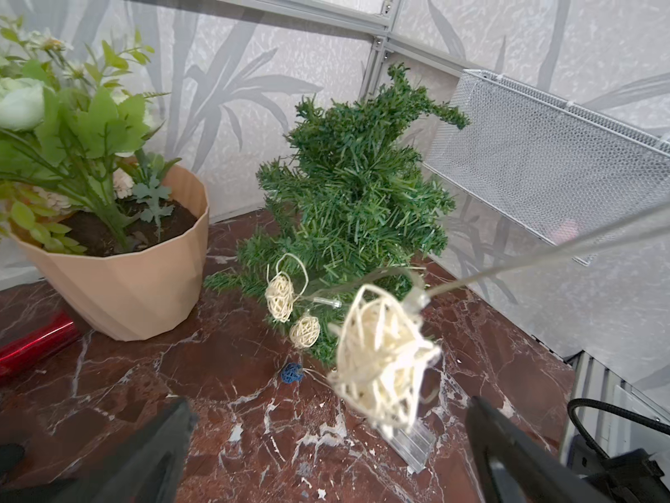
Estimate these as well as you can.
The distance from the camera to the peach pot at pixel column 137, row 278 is 30.7 centimeters.
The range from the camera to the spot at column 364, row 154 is 26.6 centimeters.
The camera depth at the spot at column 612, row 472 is 34.5 centimeters.
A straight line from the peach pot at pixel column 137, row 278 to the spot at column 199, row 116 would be 33.0 centimeters long.
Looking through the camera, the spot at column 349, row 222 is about 24.3 centimeters away.
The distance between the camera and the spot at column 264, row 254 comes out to 31.4 centimeters.
